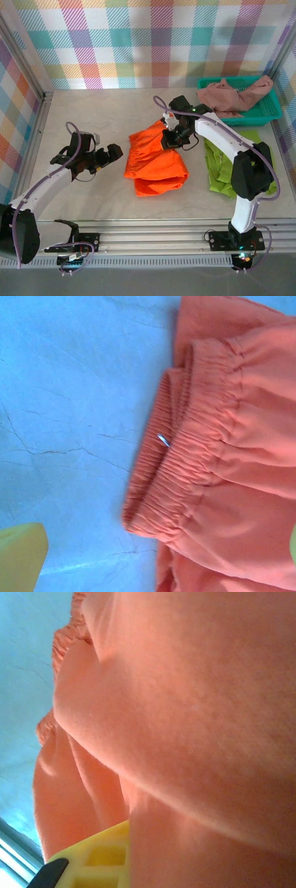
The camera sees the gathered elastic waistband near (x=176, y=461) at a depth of 19.1 centimeters.
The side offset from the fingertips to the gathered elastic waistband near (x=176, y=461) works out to 0.7 centimeters to the right.
